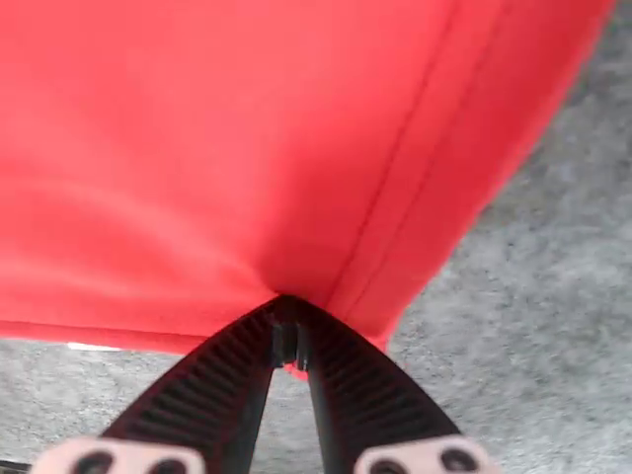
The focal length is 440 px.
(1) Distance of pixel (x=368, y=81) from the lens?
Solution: 96mm
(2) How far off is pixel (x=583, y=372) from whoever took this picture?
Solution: 160mm
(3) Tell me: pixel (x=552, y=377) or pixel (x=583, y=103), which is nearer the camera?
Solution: pixel (x=583, y=103)
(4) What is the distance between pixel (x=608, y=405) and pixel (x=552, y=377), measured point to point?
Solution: 31mm
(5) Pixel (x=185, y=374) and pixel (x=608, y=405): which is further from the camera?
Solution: pixel (x=608, y=405)
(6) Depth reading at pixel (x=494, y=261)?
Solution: 131mm
